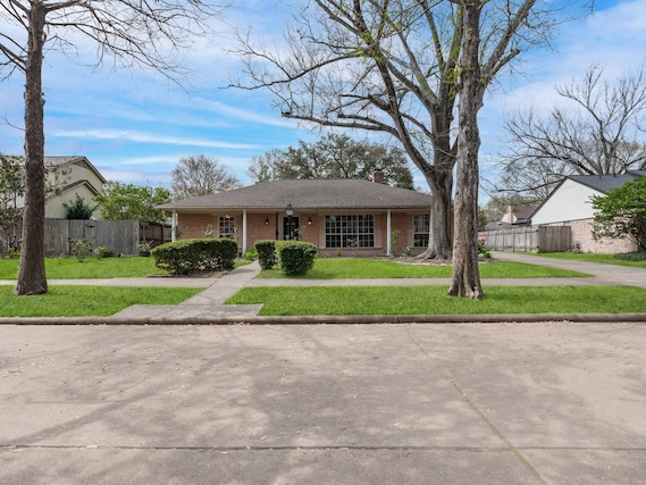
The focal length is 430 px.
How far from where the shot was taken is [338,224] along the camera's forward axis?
2248 cm

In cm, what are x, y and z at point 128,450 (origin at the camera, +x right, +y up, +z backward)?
(-127, -136, -280)

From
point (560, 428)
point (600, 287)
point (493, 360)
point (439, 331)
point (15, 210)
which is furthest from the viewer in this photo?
point (15, 210)

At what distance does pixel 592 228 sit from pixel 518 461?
28.3 metres

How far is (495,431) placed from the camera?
10.0 feet

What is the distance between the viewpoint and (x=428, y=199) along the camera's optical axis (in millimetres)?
21933

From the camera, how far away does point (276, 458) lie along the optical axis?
2.69 m

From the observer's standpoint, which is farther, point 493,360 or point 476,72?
point 476,72

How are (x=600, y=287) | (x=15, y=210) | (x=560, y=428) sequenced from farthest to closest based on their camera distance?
(x=15, y=210) > (x=600, y=287) > (x=560, y=428)

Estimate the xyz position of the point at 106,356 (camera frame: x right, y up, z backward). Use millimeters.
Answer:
(-2634, -1380, -5205)

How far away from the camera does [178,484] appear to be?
94.2 inches

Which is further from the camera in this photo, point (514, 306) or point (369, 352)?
point (514, 306)

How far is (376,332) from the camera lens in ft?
21.4

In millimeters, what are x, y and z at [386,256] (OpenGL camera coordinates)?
(3154, -678, -21151)

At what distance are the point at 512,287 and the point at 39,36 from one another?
12041 mm

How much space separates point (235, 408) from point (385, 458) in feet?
4.57

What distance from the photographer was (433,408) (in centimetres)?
349

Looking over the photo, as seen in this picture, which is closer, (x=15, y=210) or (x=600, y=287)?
(x=600, y=287)

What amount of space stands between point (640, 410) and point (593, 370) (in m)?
1.07

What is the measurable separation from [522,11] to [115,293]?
1109 cm

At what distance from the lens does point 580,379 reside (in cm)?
417

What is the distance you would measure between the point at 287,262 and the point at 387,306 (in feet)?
17.3

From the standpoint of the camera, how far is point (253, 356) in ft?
17.0
